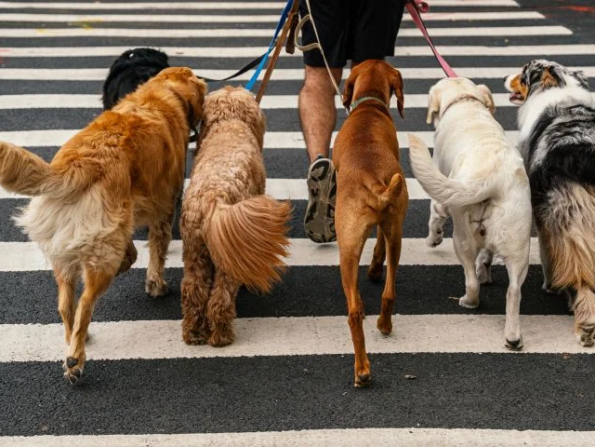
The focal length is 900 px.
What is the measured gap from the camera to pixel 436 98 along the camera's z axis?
5.23 meters

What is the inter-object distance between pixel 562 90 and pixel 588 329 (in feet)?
4.80

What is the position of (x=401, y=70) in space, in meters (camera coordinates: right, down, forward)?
(1.08, -1.59, 9.28)

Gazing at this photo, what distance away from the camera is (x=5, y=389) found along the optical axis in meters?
4.18

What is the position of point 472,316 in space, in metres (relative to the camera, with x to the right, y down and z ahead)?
(0.96, 0.51, 4.85)

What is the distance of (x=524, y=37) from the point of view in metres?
10.7

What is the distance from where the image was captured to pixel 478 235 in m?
4.47

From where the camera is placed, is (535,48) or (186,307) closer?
(186,307)

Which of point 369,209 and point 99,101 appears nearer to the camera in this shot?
point 369,209

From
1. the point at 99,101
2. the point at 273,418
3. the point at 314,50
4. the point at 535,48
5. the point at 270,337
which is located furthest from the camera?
the point at 535,48

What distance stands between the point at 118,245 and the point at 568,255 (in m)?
2.24

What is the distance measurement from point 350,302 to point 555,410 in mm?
1035

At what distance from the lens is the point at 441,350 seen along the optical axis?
4484 millimetres

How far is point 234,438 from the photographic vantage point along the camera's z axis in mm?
3791

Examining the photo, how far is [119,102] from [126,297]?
1.09 meters

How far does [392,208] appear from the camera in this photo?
13.8ft

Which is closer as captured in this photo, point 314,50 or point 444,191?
point 444,191

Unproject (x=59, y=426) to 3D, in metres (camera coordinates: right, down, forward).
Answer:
(-1.02, 0.87, 3.90)

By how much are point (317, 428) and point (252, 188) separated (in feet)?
4.65

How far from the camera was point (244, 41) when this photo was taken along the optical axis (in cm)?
1056

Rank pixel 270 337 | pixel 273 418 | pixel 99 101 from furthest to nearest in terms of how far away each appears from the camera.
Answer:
pixel 99 101, pixel 270 337, pixel 273 418

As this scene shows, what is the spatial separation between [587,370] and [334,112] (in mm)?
2485

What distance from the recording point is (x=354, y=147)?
4.46m
